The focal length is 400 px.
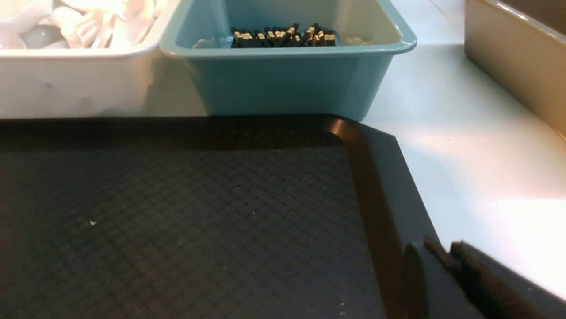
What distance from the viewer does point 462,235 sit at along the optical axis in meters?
0.33

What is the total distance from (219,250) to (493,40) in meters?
0.43

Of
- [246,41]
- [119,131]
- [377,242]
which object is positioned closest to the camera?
[377,242]

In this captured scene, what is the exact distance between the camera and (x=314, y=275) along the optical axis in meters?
0.28

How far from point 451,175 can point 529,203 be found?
2.72 inches

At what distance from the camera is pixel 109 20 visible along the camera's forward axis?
1.596 ft

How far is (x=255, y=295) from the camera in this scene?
26.3 cm

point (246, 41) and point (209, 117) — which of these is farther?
point (246, 41)

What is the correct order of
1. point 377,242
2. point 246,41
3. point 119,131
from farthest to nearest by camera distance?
1. point 246,41
2. point 119,131
3. point 377,242

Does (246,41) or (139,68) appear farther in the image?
(246,41)

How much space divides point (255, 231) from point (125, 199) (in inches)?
4.53

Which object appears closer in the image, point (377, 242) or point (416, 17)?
point (377, 242)

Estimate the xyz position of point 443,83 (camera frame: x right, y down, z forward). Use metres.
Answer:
(0.196, -0.107, 0.519)

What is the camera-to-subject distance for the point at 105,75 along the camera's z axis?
0.39 metres

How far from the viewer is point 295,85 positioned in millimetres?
405

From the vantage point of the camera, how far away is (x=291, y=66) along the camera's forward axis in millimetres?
384

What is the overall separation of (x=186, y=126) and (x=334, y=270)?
0.22m

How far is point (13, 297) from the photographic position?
0.26 m

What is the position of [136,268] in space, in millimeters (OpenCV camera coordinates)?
(-108, 71, 281)

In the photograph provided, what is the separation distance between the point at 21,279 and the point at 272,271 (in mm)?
167

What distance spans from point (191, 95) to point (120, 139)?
0.12 meters

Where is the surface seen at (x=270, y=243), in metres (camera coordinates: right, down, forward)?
(-0.015, 0.057, 0.297)

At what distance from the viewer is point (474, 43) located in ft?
1.79
